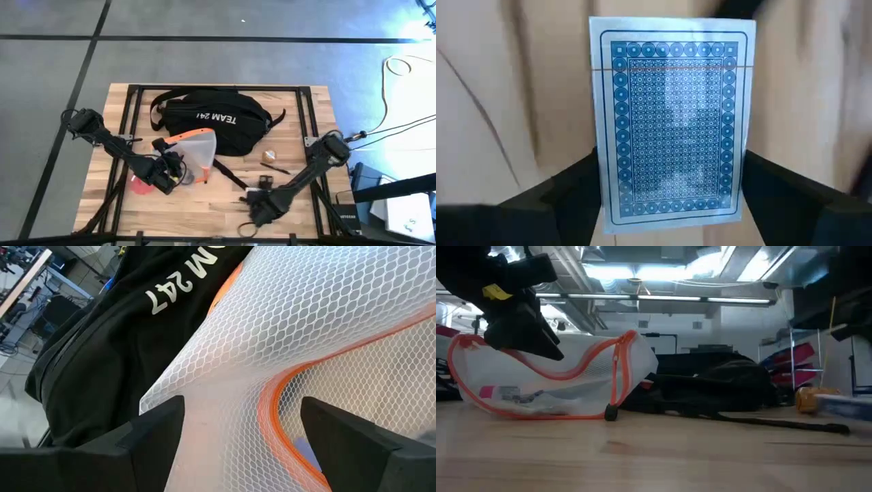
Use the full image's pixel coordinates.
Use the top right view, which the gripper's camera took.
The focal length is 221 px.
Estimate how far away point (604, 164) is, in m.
0.088
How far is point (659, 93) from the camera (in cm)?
8.6
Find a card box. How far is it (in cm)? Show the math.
Position in the image: (673, 123)
Opposite edges: (672, 18), (672, 227)
Size in the image = 227 - 18 = 209 px
True size ≈ 8.5 cm
Distance = focal length × true size / size in the image = 221 × 8.5 / 209 = 9.0 cm
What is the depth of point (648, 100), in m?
0.086
